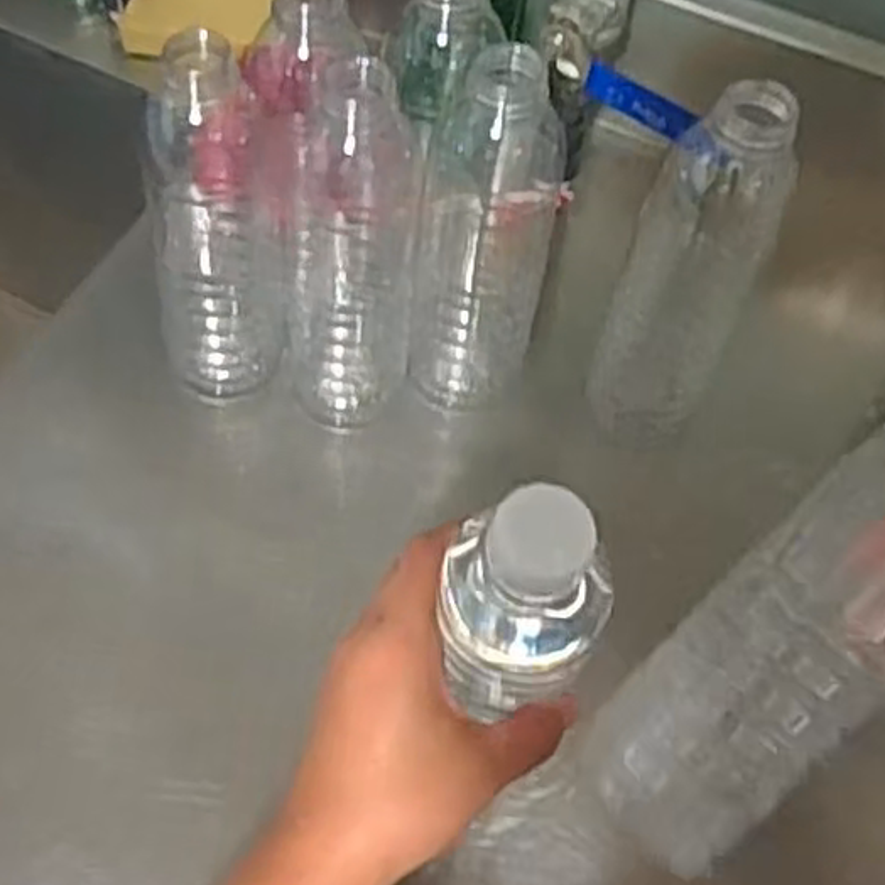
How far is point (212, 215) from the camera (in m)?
0.52
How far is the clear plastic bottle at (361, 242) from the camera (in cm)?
54.2
